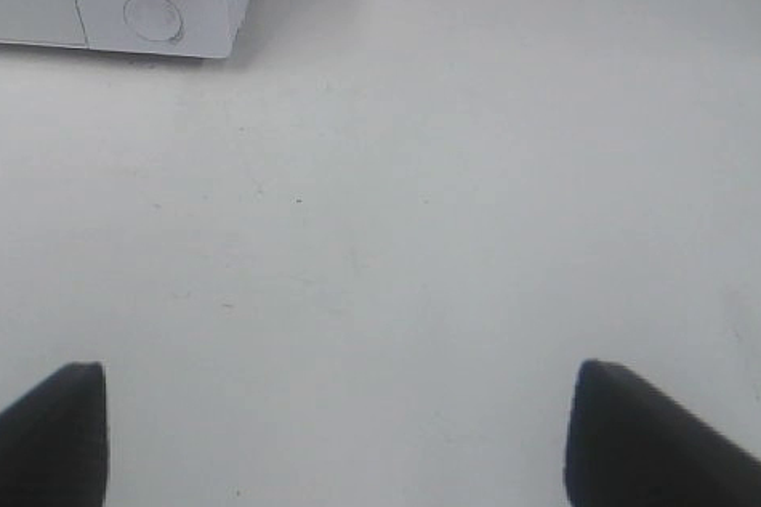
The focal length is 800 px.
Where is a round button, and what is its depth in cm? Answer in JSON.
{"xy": [154, 16], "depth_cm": 49.7}
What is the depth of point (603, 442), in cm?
10.8
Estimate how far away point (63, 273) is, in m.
0.429
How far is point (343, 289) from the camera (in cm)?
42.7
